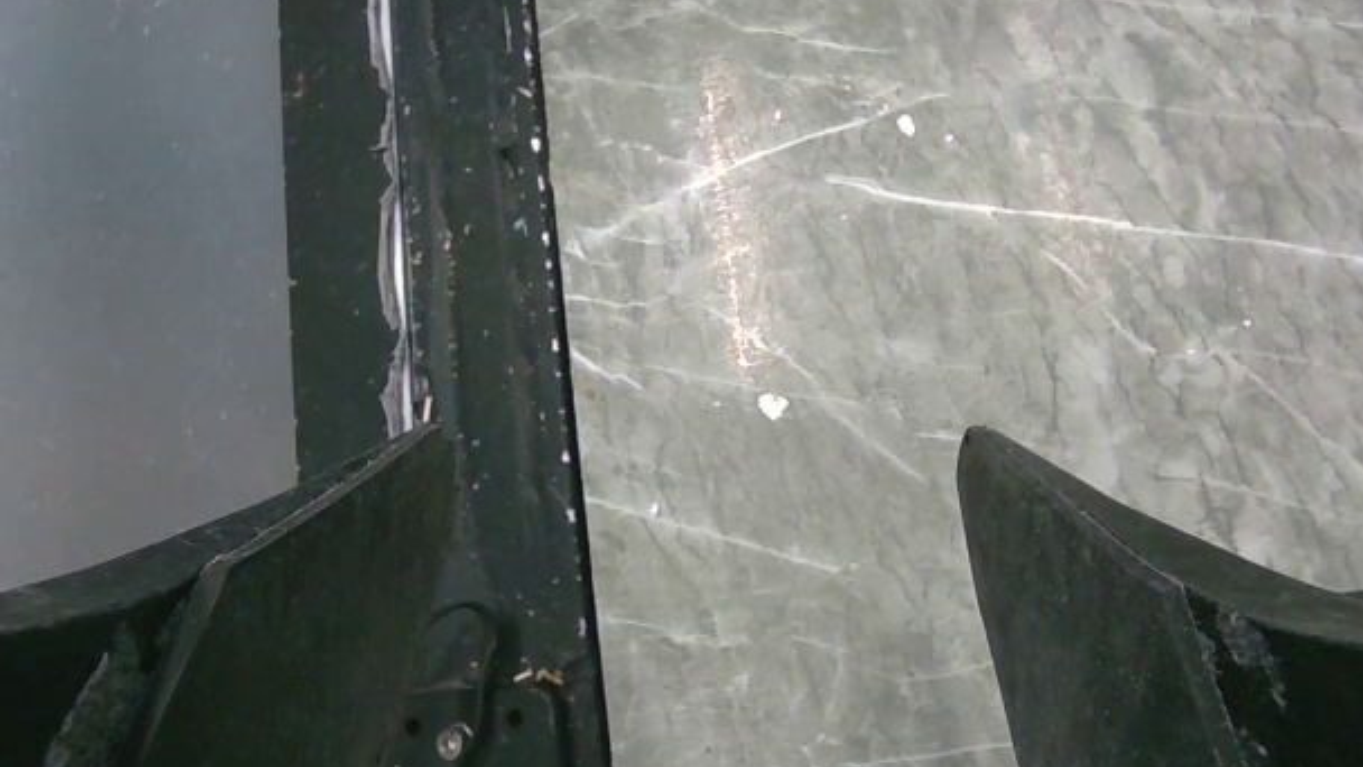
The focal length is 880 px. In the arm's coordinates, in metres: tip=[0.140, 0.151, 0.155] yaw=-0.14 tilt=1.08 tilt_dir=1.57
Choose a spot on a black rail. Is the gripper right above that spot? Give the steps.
Black rail: at (471, 371)
Spot straight below the gripper: (840, 481)
Gap right in the picture ≈ -0.136 m
Gap up in the picture ≈ 0.042 m
Picture right, in the arm's axes = (cos(yaw), sin(yaw)) = (cos(-0.14), sin(-0.14)) = (0.990, -0.140)
Picture up, in the arm's axes = (-sin(yaw), cos(yaw)) = (0.140, 0.990)
Move = gap right × picture right + gap up × picture up = -0.136 × (0.990, -0.140) + 0.042 × (0.140, 0.990) = (-0.129, 0.061) m
Goal = tip + move = (0.140, 0.151) + (-0.129, 0.061) = (0.011, 0.212) m
Length of the move = √((-0.129)² + 0.061²) = 0.143 m
Lined up (within 0.02 m)? 0.143 ≥ 0.02, so no
